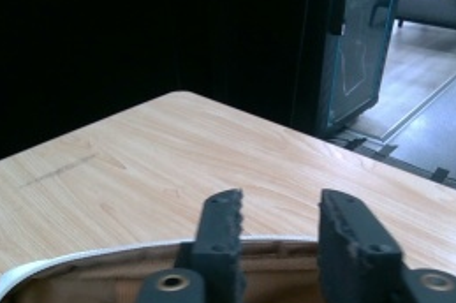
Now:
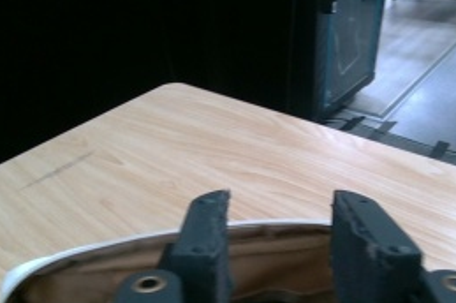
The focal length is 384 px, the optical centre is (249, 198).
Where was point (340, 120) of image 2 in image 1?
[342, 141]
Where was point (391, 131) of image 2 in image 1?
[392, 155]
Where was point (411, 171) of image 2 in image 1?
[419, 196]
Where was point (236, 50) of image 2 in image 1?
[244, 64]
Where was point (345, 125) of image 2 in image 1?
[347, 146]
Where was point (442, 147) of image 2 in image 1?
[441, 173]
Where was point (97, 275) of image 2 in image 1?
[98, 283]
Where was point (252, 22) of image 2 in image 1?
[261, 37]
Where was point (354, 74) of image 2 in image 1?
[358, 96]
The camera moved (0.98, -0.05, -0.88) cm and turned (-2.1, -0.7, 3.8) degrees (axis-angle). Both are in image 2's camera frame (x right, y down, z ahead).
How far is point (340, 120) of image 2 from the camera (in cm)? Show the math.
Same point in image 1: (342, 141)
Lens distortion: small
With the camera's turn undone = (342, 141) rotated by (2.1, 0.7, -3.8) degrees = (343, 120)
Disparity in x = 343 − 340 = 3 px, too small to triangulate
Depth ≈ 170.4 cm
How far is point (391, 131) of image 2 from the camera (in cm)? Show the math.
Same point in image 1: (392, 155)
Lens distortion: small
With the camera's turn undone = (392, 155) rotated by (2.1, 0.7, -3.8) degrees = (394, 131)
Disparity in x = 394 − 391 = 3 px, too small to triangulate
Depth ≈ 161.4 cm
